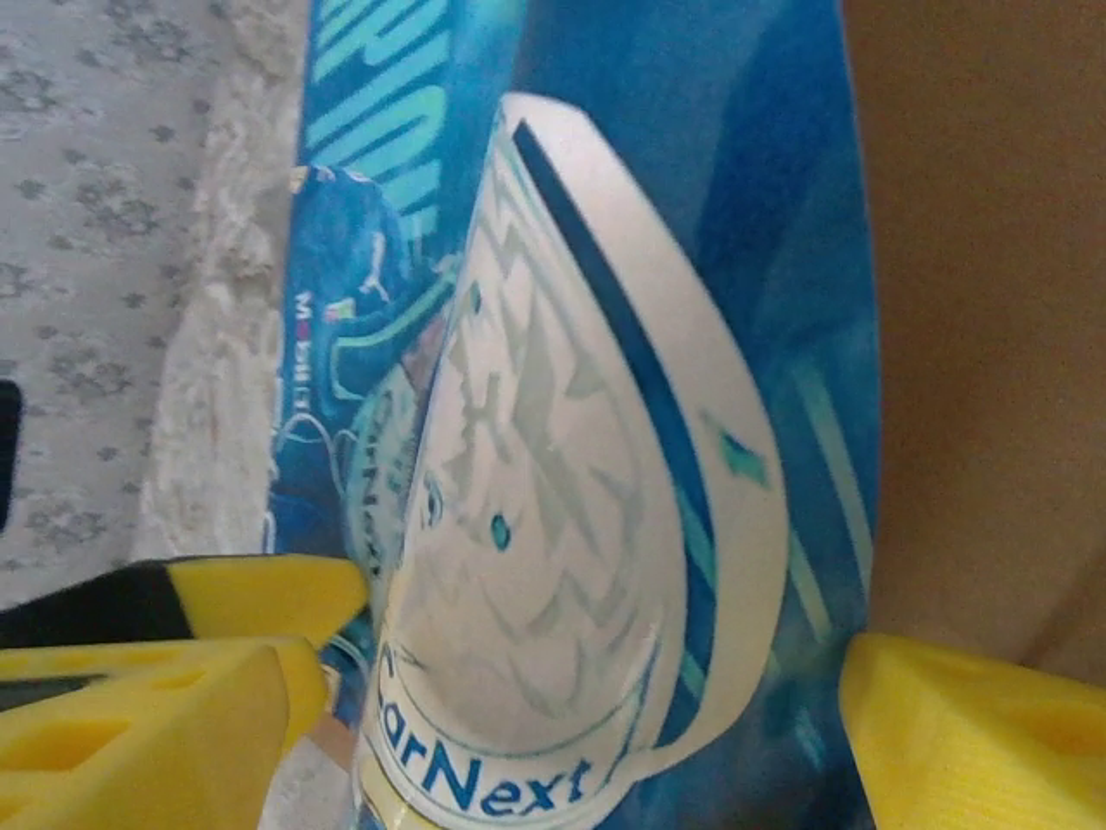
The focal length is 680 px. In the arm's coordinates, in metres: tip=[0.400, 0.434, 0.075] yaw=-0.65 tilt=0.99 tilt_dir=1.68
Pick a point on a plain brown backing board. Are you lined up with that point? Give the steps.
Plain brown backing board: pixel (980, 94)
Going straight down, the gripper lands at: (754, 637)
Error right in the picture: about 0.050 m
Error up in the picture: about 0.086 m
Picture right, in the arm's axes = (cos(yaw), sin(yaw)) = (cos(-0.65), sin(-0.65)) = (0.796, -0.605)
Picture up, in the arm's axes = (-sin(yaw), cos(yaw)) = (0.605, 0.796)
Move = error right * picture right + error up * picture up = 0.050 * (0.796, -0.605) + 0.086 * (0.605, 0.796) = (0.092, 0.038) m
Goal = tip + move = (0.400, 0.434) + (0.092, 0.038) = (0.492, 0.472) m
Distance to move = sqrt(0.092^2 + 0.038^2) = 0.100 m
Lined up (within 0.02 m)? 0.100 >= 0.02, so no
